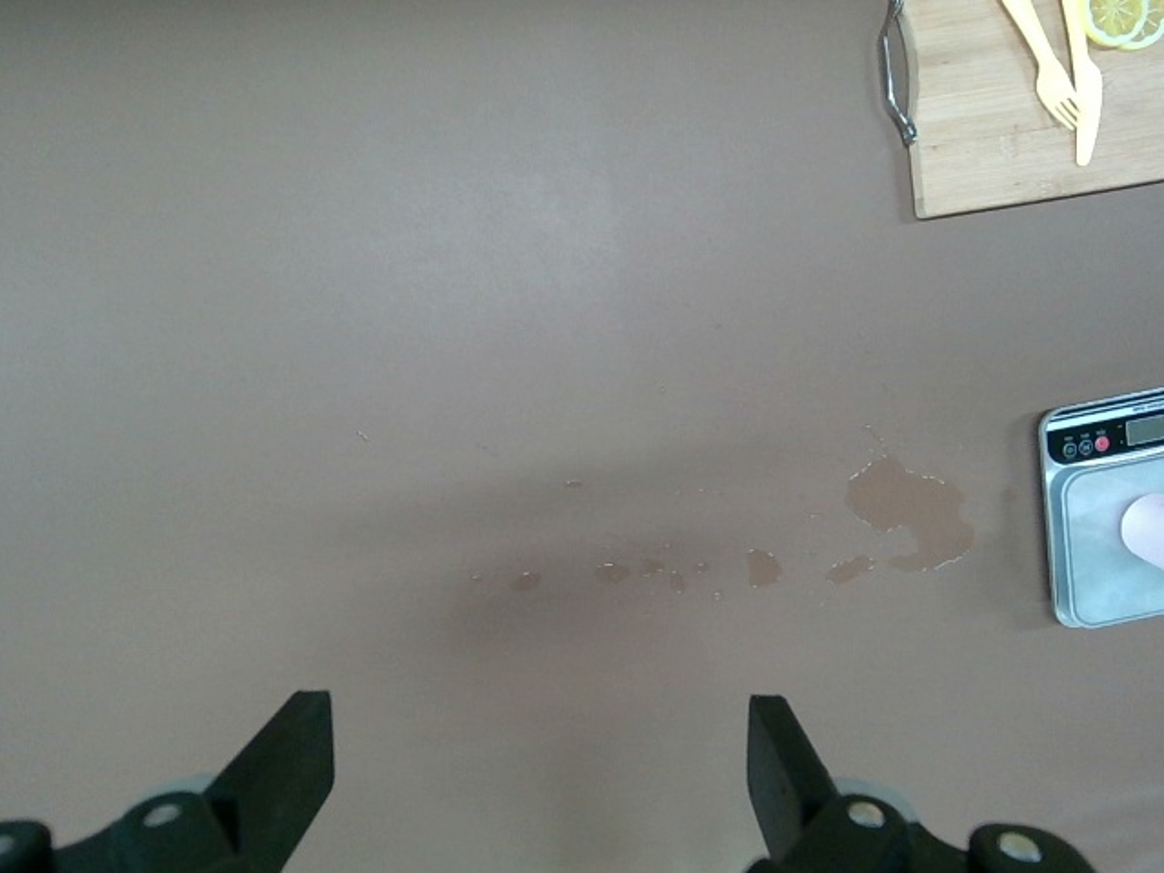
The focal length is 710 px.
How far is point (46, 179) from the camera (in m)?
0.538
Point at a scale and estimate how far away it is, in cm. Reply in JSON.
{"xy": [1101, 446], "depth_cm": 60.5}
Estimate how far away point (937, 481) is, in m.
0.624
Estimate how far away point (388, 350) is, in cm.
57.6
